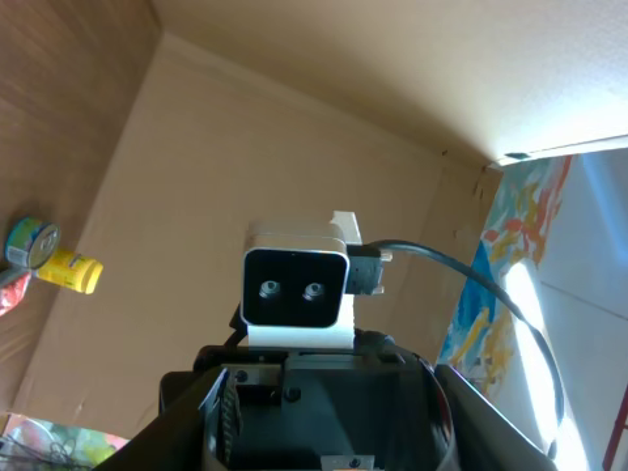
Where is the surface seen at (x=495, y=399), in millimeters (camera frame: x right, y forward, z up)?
(1214, 2766, -1099)

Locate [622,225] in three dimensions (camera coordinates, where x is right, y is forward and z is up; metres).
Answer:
(2.029, 2.677, 0.065)

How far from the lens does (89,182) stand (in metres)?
0.77

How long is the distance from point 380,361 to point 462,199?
810 millimetres

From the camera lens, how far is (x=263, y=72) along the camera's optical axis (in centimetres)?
83.3

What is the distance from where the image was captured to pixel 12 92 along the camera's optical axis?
47.9cm

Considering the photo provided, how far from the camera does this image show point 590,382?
8.302 ft

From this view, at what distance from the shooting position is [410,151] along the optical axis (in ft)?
2.96

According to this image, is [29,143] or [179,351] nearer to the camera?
[29,143]

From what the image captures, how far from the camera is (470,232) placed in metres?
0.93

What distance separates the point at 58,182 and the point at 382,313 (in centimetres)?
65.6

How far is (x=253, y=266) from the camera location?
0.548ft

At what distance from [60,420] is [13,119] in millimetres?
618

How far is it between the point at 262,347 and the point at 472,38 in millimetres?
459

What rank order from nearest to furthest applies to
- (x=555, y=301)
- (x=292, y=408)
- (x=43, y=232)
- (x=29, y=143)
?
(x=292, y=408), (x=29, y=143), (x=43, y=232), (x=555, y=301)

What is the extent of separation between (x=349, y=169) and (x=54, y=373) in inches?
27.82

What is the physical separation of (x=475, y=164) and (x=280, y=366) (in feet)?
2.74

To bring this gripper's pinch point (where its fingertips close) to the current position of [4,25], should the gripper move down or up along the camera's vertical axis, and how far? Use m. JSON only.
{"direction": "up", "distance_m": 0.242}

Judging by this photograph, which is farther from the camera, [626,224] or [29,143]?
[626,224]

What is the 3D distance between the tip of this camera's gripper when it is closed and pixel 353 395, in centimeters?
8.8

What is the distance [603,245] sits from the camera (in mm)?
2680

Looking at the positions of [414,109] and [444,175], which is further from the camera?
[444,175]

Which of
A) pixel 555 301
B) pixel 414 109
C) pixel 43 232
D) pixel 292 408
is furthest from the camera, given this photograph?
pixel 555 301

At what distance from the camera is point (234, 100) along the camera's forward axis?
841mm

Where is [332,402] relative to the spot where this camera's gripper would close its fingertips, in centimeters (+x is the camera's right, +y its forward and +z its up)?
(0.5, 8.1, -3.6)

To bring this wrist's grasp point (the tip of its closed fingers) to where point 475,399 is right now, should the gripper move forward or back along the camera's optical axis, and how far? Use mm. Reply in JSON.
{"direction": "back", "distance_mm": 23}

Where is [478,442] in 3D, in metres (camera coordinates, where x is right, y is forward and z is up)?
(0.024, 0.061, -0.031)
